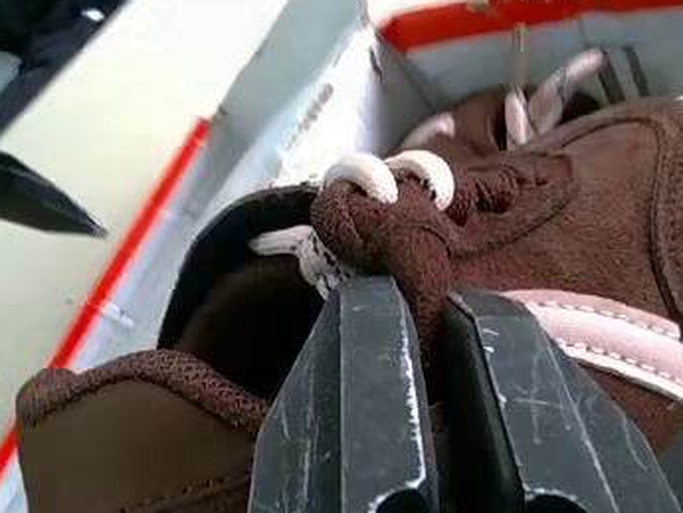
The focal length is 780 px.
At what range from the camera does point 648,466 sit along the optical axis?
0.064 meters

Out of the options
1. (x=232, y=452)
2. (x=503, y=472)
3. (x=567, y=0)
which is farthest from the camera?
(x=567, y=0)

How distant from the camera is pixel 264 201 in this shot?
0.417 feet

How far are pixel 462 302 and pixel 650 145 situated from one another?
59mm

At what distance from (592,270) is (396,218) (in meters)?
0.034

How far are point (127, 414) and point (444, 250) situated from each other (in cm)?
5.2

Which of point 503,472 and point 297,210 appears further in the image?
point 297,210

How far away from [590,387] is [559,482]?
0.046 ft

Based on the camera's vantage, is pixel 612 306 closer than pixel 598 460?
No

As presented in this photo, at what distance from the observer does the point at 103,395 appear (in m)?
0.118

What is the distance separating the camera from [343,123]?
0.252 m

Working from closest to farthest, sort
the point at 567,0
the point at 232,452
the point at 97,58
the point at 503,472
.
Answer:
the point at 503,472 → the point at 232,452 → the point at 567,0 → the point at 97,58

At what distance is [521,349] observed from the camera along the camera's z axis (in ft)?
0.257

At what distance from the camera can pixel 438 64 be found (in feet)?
0.841

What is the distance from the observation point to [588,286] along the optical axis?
0.119 m

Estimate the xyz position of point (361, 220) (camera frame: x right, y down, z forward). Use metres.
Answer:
(0.003, -0.005, 0.112)

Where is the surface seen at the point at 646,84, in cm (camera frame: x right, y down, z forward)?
(8.5, -4.8, 21.6)

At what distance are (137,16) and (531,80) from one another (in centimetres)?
39.2

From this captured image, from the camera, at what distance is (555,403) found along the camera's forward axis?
7.0cm

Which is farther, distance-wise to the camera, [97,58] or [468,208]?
[97,58]

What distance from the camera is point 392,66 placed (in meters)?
0.259

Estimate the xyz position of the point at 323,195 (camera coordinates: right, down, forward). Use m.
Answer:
(-0.003, -0.009, 0.119)
